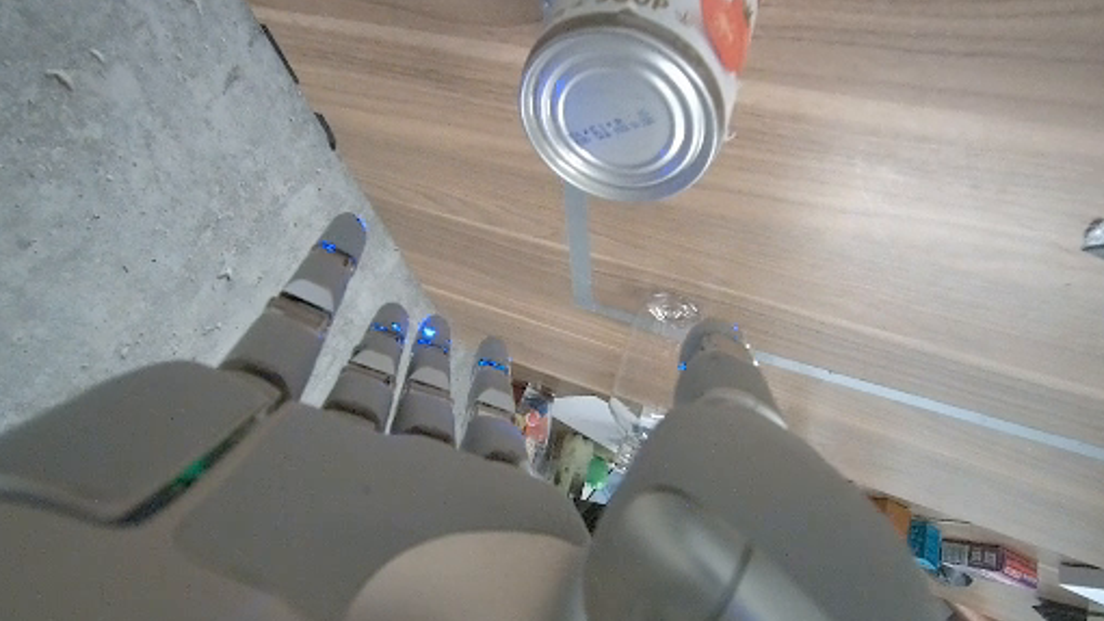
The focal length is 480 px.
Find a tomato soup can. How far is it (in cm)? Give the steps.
Pixel: (639, 55)
Opposite edges: (548, 26), (739, 73)
Apparent size = √((739 − 548)² + (73 − 26)²) = 197 px
Real size ≈ 5.5 cm
Distance = focal length × real size ÷ apparent size = 480 × 5.5 ÷ 197 = 13.4 cm
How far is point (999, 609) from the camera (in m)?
1.00
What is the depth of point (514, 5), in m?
0.24
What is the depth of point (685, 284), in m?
0.39
